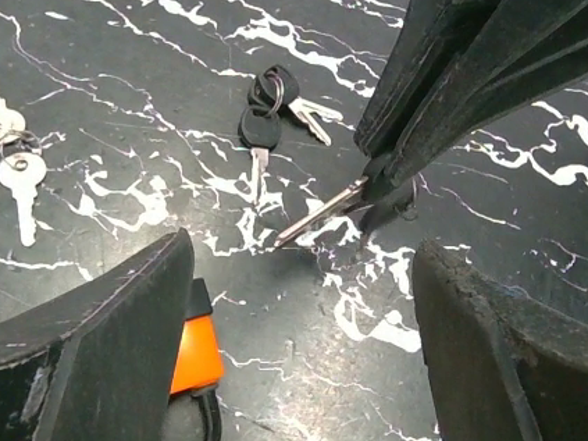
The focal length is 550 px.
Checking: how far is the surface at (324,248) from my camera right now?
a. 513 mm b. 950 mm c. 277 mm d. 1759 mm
c
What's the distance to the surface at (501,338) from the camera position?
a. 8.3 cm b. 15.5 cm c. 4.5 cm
a
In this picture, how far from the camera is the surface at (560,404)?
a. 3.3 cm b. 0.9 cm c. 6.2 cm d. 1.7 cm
c
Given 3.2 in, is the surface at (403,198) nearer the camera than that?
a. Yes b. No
b
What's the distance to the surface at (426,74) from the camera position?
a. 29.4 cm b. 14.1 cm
b
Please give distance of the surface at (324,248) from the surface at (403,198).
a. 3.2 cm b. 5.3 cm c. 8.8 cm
c
